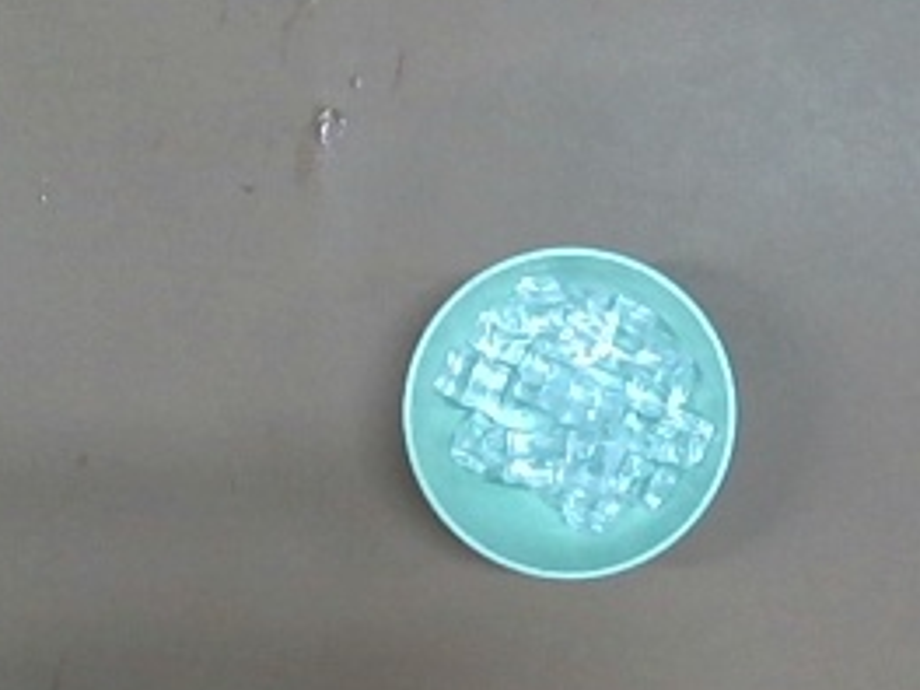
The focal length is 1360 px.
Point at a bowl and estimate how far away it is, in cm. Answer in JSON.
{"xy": [505, 523], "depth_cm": 58.3}
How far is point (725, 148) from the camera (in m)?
0.579
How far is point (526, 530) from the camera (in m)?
0.585
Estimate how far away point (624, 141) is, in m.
0.579
